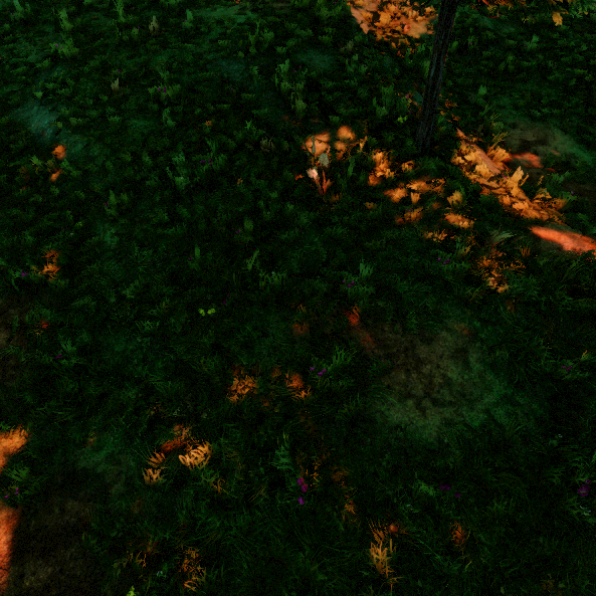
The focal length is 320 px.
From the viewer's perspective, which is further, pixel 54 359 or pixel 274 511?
pixel 54 359

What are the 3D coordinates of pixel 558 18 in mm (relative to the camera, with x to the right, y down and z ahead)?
(2917, -3130, 3754)

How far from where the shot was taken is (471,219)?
446 centimetres

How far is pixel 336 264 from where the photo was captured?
13.8 feet

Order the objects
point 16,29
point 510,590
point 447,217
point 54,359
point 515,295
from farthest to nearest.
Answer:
1. point 16,29
2. point 447,217
3. point 54,359
4. point 515,295
5. point 510,590

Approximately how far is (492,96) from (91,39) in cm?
916

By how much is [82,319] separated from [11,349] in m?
0.81

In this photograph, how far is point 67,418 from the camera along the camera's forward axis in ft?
10.9

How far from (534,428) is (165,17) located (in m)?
10.3

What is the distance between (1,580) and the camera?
2.68 m

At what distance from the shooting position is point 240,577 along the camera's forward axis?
2.55m

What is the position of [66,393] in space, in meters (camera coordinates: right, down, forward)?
(-2.59, 1.07, 3.52)

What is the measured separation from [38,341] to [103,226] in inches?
69.7

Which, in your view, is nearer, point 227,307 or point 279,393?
point 279,393

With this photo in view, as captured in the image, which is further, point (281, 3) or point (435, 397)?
point (281, 3)

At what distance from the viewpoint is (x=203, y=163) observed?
4968 mm

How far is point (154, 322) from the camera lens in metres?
3.81

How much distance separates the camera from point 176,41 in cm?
697

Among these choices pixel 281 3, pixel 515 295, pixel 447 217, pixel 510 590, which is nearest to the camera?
pixel 510 590

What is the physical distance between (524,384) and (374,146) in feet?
13.8

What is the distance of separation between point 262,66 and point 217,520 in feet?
23.7

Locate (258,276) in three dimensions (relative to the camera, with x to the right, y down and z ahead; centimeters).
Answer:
(-51, -26, 413)

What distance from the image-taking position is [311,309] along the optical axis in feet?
12.4
